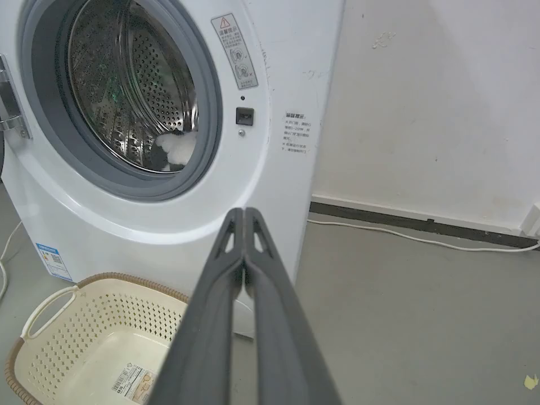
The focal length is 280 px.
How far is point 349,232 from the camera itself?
93.4cm

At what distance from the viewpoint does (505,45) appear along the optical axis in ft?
2.193

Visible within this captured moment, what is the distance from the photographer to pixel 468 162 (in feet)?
2.683

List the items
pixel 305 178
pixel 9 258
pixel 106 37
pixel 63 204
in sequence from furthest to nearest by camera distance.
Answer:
1. pixel 9 258
2. pixel 106 37
3. pixel 63 204
4. pixel 305 178

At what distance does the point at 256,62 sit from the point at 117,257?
458 millimetres

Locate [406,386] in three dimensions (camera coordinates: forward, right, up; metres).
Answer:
(0.555, 0.263, -0.356)

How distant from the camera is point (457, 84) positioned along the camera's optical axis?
0.730 m

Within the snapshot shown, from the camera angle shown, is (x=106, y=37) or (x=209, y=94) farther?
(x=106, y=37)

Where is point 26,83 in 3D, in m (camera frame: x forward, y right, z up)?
(0.383, -0.386, 0.190)

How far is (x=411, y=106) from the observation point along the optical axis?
77.5 cm

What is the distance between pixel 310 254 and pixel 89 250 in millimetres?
581

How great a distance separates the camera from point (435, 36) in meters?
0.688

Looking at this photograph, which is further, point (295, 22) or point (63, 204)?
point (63, 204)

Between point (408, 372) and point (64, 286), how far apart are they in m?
0.821

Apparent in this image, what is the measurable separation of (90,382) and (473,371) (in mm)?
760

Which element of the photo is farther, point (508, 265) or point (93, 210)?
point (508, 265)

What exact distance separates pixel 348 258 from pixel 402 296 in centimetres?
16.3

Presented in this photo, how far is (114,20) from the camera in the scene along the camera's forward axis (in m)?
0.636

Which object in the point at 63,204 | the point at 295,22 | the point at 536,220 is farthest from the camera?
the point at 536,220

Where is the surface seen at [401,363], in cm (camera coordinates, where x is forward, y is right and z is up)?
(59.2, 26.8, -33.1)

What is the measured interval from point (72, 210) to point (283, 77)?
0.466m

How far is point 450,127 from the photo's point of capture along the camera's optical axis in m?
0.783

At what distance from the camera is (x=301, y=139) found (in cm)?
32.7
